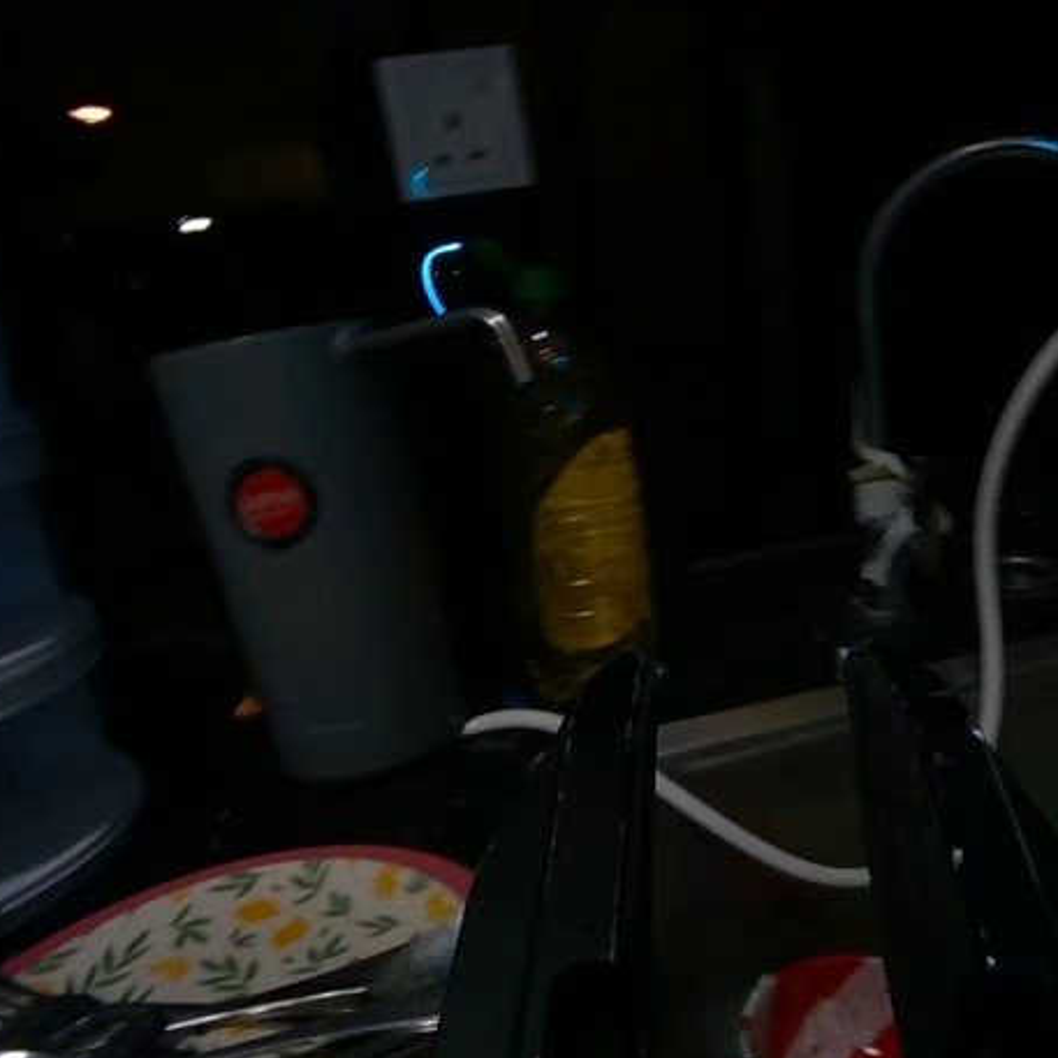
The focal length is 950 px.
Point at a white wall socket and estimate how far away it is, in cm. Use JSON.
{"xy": [457, 121], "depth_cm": 55.3}
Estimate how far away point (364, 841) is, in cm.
43.9
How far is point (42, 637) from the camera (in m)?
0.431
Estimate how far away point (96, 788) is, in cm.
47.7
